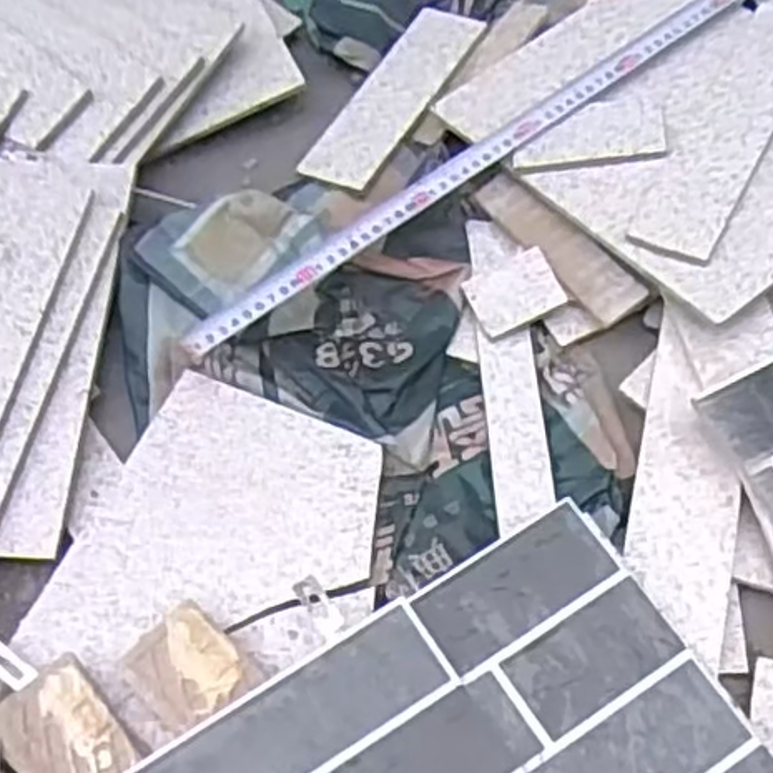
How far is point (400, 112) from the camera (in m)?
0.804
